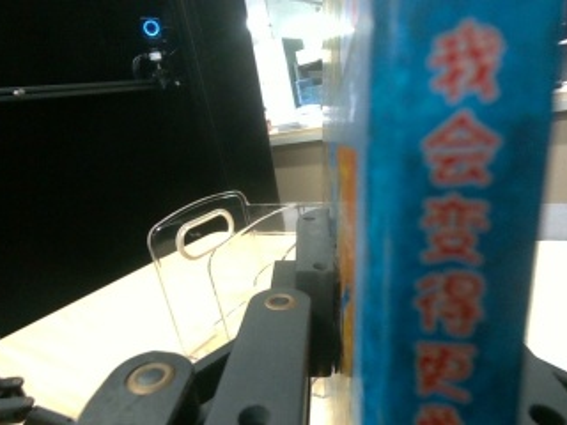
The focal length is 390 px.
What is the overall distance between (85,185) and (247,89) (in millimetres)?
728

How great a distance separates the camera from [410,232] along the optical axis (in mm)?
39

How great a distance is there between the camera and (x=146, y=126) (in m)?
1.592

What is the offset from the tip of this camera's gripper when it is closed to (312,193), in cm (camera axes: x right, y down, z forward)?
(13.9, -10.3, 189.1)

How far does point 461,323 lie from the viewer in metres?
0.041

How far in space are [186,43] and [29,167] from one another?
755mm

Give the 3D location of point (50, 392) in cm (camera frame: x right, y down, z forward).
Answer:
(-24.1, 18.7, 41.4)

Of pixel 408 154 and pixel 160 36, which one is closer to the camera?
pixel 408 154

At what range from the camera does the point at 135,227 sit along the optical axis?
1.557m

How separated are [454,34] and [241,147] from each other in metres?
1.699

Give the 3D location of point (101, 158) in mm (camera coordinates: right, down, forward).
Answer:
(-662, -198, 1456)

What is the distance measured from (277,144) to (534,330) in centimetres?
171.2

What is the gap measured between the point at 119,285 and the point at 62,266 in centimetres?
82.6

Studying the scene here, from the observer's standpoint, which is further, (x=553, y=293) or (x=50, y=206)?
(x=50, y=206)

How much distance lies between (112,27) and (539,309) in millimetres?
1646

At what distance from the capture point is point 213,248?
1.330 feet

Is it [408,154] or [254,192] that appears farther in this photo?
[254,192]

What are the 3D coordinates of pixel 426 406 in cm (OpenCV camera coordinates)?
(1.6, 2.2, 4.3)

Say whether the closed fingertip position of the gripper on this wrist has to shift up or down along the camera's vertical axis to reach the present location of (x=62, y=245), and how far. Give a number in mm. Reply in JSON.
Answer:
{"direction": "down", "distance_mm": 104}

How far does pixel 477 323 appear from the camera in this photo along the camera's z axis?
0.040m

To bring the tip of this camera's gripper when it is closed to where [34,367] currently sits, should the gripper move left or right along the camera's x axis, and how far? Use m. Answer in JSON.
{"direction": "left", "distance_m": 0.307}

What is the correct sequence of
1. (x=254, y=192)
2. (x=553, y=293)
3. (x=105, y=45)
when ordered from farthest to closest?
(x=254, y=192)
(x=105, y=45)
(x=553, y=293)

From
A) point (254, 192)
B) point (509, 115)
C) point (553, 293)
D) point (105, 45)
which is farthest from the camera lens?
point (254, 192)

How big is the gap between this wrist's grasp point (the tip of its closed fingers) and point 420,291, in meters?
0.071

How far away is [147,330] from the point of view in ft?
1.633

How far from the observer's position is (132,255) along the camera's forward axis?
154.8cm

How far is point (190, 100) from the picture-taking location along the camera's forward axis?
1.671m
